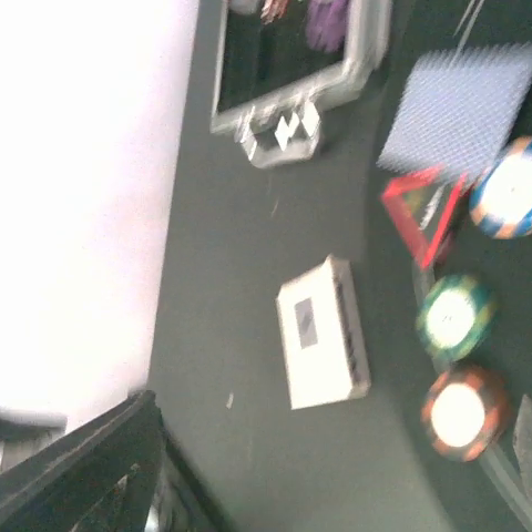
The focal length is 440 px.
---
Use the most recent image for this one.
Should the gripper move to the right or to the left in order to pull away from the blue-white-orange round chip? left
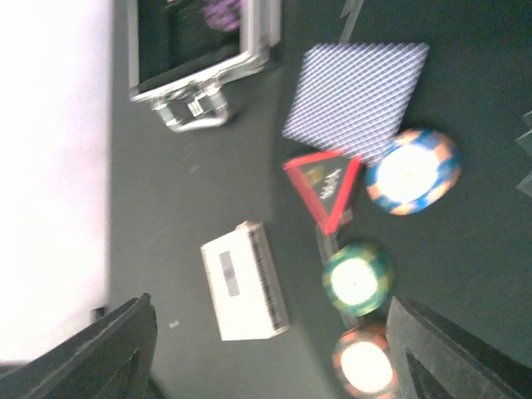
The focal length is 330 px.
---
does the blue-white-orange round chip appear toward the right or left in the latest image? right
